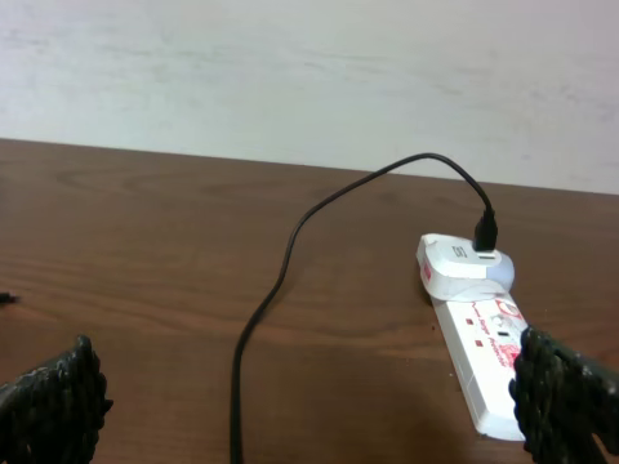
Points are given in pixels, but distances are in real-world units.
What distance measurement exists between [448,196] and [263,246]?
27.8 centimetres

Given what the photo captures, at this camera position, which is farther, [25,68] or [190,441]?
[25,68]

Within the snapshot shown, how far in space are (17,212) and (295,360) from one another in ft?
1.195

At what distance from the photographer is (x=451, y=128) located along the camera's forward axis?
58.9cm

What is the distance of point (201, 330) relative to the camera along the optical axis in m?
0.325

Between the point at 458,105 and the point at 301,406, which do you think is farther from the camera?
the point at 458,105

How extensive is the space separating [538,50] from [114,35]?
21.49 inches

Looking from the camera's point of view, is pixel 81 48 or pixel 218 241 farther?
pixel 81 48

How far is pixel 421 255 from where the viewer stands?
390 mm

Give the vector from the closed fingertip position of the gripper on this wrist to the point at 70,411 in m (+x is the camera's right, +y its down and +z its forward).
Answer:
(-0.044, 0.001, -0.015)

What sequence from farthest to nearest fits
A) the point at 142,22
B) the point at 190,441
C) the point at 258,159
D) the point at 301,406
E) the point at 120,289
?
the point at 258,159 > the point at 142,22 > the point at 120,289 > the point at 301,406 > the point at 190,441

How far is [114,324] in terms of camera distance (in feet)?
1.059

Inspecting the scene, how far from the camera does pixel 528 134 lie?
59.1 cm

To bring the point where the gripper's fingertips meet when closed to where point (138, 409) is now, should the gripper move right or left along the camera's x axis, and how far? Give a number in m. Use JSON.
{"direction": "left", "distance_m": 0.107}

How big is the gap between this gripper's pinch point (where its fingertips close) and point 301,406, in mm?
199

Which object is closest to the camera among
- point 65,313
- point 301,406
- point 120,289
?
point 301,406

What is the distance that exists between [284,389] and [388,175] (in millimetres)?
403

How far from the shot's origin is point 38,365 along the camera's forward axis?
0.934 feet

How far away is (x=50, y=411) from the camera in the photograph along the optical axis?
2.93 inches

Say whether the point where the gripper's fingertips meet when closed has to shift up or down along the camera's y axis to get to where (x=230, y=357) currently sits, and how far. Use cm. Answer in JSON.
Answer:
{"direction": "down", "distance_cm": 5.8}

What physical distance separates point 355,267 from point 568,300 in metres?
0.207

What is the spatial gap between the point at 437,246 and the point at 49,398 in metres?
0.328

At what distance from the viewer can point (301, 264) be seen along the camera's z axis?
409 mm

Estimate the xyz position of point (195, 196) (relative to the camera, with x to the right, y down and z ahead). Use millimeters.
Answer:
(-141, -44, 513)

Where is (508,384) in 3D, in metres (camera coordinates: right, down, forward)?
(0.131, 0.101, 0.278)

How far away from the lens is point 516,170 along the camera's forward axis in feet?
2.036

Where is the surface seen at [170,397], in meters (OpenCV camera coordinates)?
(-0.091, 0.109, 0.273)
